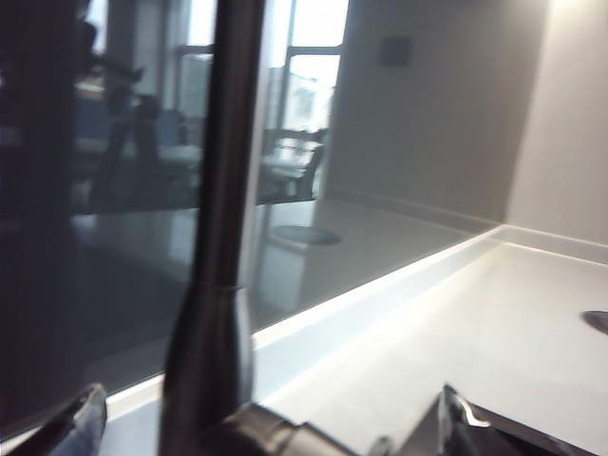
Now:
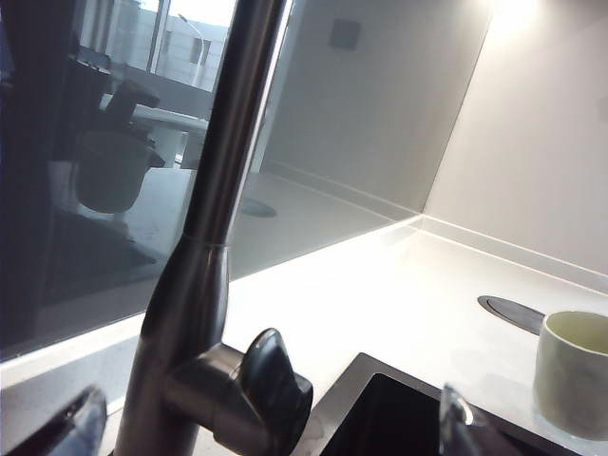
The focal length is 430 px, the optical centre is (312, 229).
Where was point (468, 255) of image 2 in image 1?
[564, 264]
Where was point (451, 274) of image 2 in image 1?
[546, 288]
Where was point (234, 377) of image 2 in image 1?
[264, 446]
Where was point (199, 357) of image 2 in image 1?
[226, 421]
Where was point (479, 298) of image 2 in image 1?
[583, 314]
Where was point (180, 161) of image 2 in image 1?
hidden
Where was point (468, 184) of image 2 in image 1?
[552, 186]
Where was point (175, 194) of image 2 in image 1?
hidden
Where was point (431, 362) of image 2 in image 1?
[530, 397]
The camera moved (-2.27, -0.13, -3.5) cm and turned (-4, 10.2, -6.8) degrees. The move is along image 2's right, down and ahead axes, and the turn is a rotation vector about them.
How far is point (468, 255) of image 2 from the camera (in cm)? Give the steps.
In image 1: (564, 264)
Lens distortion: small
Corrected for the turn = (564, 264) rotated by (4, -10.2, 6.8) degrees = (466, 255)
Disparity in x = 466 - 468 = -2 px, too small to triangulate
Depth ≈ 119.2 cm
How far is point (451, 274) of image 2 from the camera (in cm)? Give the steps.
In image 1: (546, 288)
Lens distortion: small
Corrected for the turn = (546, 288) rotated by (4, -10.2, 6.8) degrees = (447, 275)
Disparity in x = 447 - 451 = -4 px, too small to triangulate
Depth ≈ 93.4 cm
